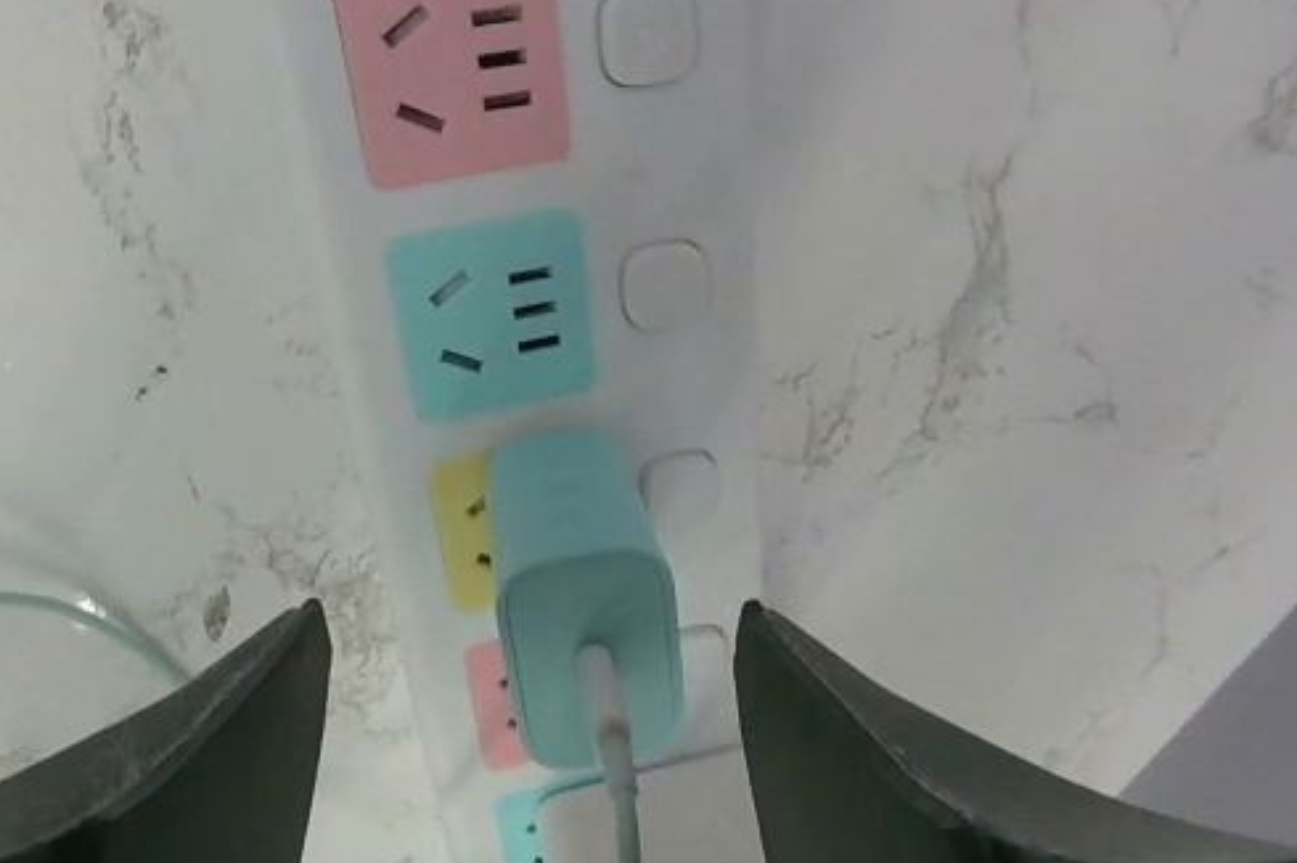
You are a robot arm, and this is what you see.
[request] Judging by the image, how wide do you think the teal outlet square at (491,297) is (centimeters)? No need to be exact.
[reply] 4 centimeters.
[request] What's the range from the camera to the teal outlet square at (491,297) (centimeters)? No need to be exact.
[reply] 21 centimeters.
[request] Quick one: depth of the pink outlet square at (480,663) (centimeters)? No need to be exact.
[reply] 25 centimeters.
